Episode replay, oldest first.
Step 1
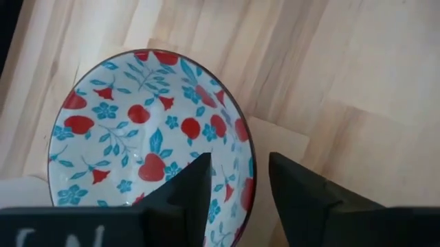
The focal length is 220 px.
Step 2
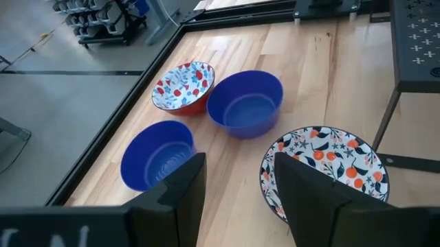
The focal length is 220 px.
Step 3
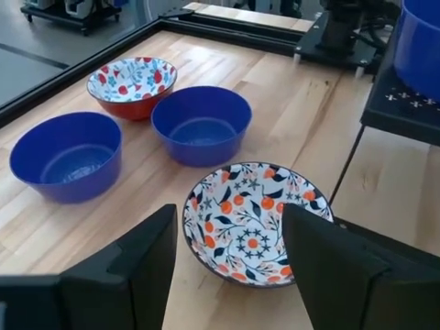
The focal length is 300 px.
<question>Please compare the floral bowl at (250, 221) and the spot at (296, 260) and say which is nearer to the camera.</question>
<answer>The spot at (296, 260).</answer>
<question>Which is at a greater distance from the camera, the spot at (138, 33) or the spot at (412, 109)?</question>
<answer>The spot at (138, 33).</answer>
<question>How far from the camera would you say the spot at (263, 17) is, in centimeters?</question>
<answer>68.3 cm.</answer>
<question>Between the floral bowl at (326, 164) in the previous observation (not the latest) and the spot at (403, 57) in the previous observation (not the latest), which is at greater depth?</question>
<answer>The floral bowl at (326, 164) in the previous observation (not the latest).</answer>
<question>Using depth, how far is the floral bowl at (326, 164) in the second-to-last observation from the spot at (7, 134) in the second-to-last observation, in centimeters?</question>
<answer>312.9 cm.</answer>
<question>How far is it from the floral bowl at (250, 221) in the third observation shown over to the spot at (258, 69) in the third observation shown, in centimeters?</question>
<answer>32.3 cm.</answer>
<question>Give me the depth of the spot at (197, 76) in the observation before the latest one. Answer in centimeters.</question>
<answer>43.5 cm.</answer>
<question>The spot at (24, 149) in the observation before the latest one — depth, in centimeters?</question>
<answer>209.0 cm.</answer>
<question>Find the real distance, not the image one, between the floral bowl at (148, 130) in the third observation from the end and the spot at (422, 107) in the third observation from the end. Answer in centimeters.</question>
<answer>16.5 cm.</answer>
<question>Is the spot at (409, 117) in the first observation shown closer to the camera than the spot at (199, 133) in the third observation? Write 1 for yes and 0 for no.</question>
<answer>1</answer>
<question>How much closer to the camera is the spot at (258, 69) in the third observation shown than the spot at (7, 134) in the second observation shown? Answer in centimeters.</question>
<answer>178.9 cm.</answer>
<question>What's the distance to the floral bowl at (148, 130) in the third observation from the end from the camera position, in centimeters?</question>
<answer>15.1 cm.</answer>
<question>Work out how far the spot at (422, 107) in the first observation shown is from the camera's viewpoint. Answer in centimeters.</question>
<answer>12.4 cm.</answer>
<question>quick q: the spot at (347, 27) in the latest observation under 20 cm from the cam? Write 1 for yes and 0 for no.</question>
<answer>0</answer>
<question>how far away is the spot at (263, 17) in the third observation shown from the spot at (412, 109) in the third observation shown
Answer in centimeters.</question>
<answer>56.8 cm.</answer>
